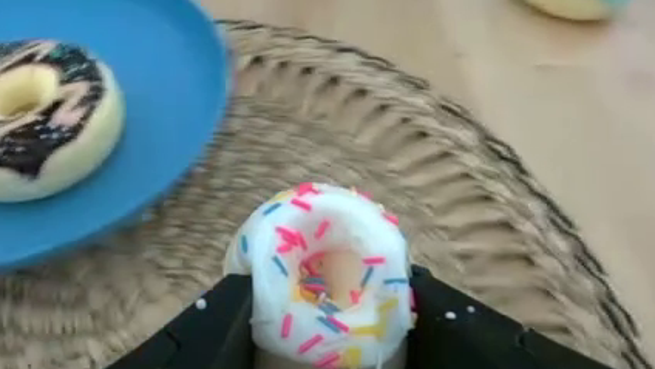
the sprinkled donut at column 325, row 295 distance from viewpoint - 10 cm
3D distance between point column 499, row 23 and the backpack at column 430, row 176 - not in view
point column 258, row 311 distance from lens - 9 cm
